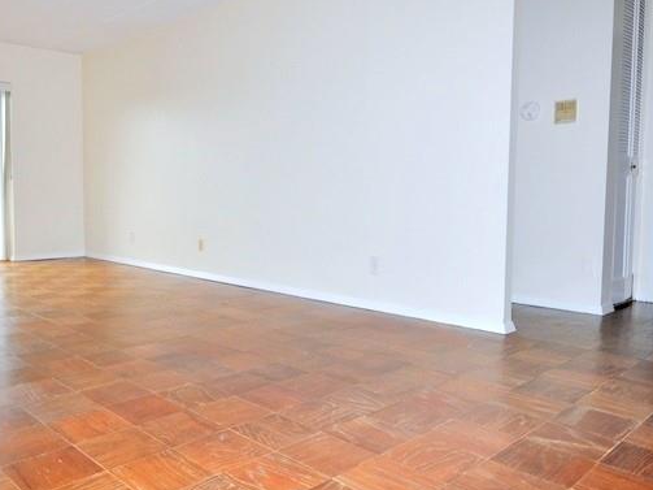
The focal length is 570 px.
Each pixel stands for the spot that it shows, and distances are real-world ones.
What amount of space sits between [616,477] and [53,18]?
5525 mm

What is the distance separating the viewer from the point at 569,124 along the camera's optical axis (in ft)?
14.6

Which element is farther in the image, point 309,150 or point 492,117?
point 309,150

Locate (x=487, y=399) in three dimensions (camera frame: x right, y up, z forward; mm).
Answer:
(630, -621, 2525)

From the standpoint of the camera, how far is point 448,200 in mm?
3771

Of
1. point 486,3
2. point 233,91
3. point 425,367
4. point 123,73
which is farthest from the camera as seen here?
point 123,73

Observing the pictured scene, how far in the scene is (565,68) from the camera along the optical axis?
4.42 metres

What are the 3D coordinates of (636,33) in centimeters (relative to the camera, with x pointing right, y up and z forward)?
(224, 158, 456)

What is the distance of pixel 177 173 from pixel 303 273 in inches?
73.7

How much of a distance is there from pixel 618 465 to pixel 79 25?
18.3 ft

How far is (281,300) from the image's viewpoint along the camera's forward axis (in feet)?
14.6

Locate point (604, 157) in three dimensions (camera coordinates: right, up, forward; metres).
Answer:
(1.87, 0.62, 4.27)

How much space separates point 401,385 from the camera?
2647mm

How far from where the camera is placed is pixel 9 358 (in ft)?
9.04

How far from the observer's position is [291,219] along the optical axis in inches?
183

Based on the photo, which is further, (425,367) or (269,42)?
(269,42)

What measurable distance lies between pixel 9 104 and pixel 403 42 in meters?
4.69

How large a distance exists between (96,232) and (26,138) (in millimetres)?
1373

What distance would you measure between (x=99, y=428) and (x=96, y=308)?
2.13 meters

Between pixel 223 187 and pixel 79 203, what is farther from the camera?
pixel 79 203

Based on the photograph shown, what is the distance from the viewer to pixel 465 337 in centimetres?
352

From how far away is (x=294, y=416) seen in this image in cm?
224

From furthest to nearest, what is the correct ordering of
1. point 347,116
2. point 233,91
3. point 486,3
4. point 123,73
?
point 123,73 > point 233,91 > point 347,116 > point 486,3
